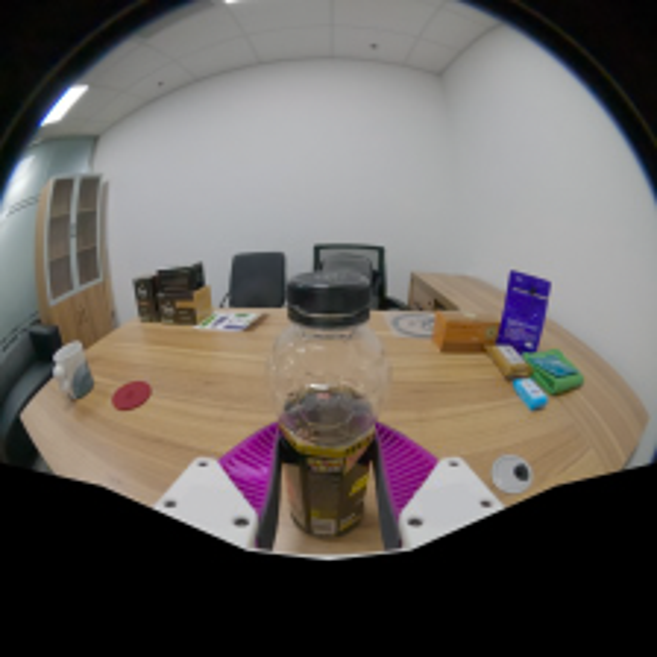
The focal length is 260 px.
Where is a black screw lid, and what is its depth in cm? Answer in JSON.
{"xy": [327, 297], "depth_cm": 9.4}
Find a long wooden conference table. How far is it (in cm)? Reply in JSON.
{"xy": [177, 426], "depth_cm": 30.3}
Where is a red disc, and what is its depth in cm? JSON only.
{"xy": [130, 391], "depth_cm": 35.5}
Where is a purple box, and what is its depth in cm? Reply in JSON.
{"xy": [526, 303], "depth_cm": 47.6}
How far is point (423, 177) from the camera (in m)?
1.572
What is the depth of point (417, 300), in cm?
136.0
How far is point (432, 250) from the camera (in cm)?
177.6
